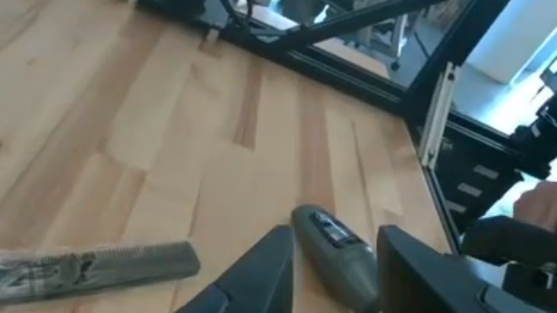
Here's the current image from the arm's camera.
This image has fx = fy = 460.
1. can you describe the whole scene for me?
a light wooden tabletop fills most of the view, with a couple of items lying on it and dark gripper fingers reaching in from the bottom. a black metal frame runs along the far edge, and a bright room is partly visible behind it. part of a person's hand shows at the right edge.
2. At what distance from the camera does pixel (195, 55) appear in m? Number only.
0.557
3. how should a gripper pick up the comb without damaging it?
grip it gently across its solid spine rather than pulling on the thin teeth.
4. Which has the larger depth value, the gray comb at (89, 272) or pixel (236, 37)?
pixel (236, 37)
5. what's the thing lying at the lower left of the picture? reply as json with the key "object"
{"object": "comb"}
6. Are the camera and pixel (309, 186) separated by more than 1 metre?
no
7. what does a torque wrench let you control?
how tightly a bolt is turned
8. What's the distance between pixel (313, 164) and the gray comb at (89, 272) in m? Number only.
0.264
